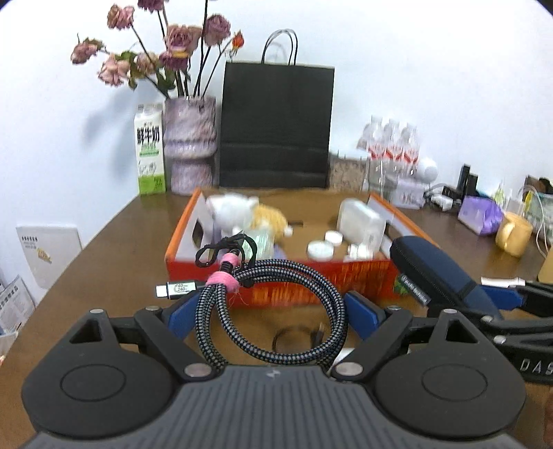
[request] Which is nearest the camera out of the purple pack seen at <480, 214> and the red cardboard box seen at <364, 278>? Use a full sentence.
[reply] Of the purple pack seen at <480, 214> and the red cardboard box seen at <364, 278>, the lower depth value goes to the red cardboard box.
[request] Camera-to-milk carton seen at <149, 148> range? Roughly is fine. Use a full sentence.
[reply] The picture puts the milk carton seen at <149, 148> at a depth of 0.57 metres.
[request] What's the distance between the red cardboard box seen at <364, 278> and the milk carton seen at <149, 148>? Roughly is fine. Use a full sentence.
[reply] The distance from the red cardboard box seen at <364, 278> to the milk carton seen at <149, 148> is 0.57 metres.
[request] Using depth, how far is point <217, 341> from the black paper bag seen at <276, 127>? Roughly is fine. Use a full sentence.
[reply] The 3D distance between point <217, 341> and the black paper bag seen at <276, 127> comes to 0.48 metres.
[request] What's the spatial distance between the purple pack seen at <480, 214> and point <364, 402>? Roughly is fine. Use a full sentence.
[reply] From the purple pack seen at <480, 214> to point <364, 402> it is 0.69 metres.
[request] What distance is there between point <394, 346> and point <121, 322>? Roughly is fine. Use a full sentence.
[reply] distance from point <394, 346> to point <121, 322> is roughly 0.10 metres
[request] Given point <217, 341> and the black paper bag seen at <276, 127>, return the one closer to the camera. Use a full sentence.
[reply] In the depth comparison of point <217, 341> and the black paper bag seen at <276, 127>, the closer one is point <217, 341>.
